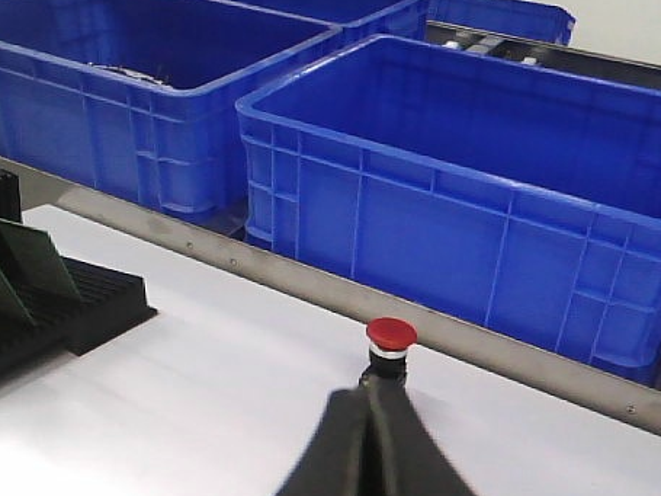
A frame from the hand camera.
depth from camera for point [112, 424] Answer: 52.5 cm
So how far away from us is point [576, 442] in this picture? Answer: 56.2 cm
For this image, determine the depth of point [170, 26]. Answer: 107.0 cm
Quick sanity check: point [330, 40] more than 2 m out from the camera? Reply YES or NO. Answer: NO
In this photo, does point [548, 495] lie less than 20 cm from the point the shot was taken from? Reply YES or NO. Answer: NO
